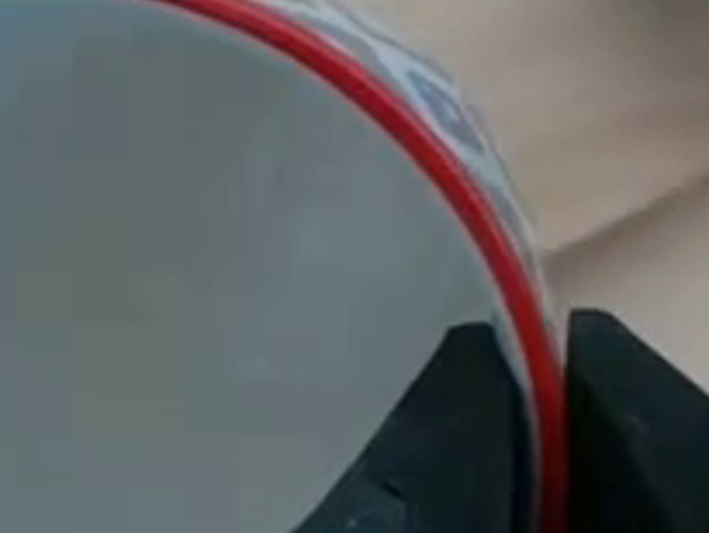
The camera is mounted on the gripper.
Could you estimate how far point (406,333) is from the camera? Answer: ~0.121 metres
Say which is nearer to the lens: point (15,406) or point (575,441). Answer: point (575,441)
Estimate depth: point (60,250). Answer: ~0.126 metres
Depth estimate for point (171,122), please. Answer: ~0.119 metres
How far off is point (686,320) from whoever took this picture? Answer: ~0.280 metres
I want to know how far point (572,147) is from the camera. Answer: ~0.246 metres
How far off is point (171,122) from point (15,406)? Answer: ~0.037 metres
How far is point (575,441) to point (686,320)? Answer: ~0.207 metres
